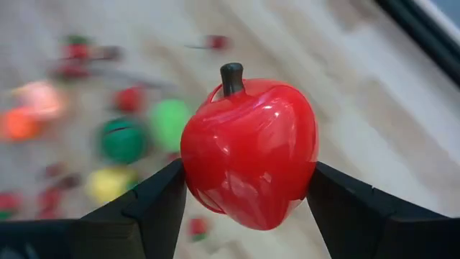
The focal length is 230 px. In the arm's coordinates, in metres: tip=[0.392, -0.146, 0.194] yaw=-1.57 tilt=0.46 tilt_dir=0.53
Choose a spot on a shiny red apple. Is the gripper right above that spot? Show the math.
Shiny red apple: at (250, 150)
Going straight down, the gripper lands at: (251, 168)
Error right in the image ≈ 0.004 m
Error up in the image ≈ 0.009 m
Image right, in the arm's axes = (cos(yaw), sin(yaw)) = (cos(-1.57), sin(-1.57)) = (0.001, -1.000)
Image up, in the arm's axes = (-sin(yaw), cos(yaw)) = (1.000, 0.001)
Move = error right × image right + error up × image up = 0.004 × (0.001, -1.000) + 0.009 × (1.000, 0.001) = (0.009, -0.004) m
Target = tip + move = (0.392, -0.146) + (0.009, -0.004) = (0.401, -0.150) m
Distance to move = √(0.009² + (-0.004)²) = 0.010 m
Lined up (within 0.02 m)? 0.010 < 0.02, so yes
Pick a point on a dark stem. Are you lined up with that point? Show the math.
Dark stem: at (231, 75)
Going straight down, the gripper lands at: (251, 168)
Error right in the image ≈ -0.004 m
Error up in the image ≈ 0.038 m
Image right, in the arm's axes = (cos(yaw), sin(yaw)) = (cos(-1.57), sin(-1.57)) = (0.001, -1.000)
Image up, in the arm's axes = (-sin(yaw), cos(yaw)) = (1.000, 0.001)
Move = error right × image right + error up × image up = -0.004 × (0.001, -1.000) + 0.038 × (1.000, 0.001) = (0.038, 0.004) m
Target = tip + move = (0.392, -0.146) + (0.038, 0.004) = (0.430, -0.142) m
Distance to move = √(0.038² + 0.004²) = 0.038 m
Lined up (within 0.02 m)? 0.038 ≥ 0.02, so no
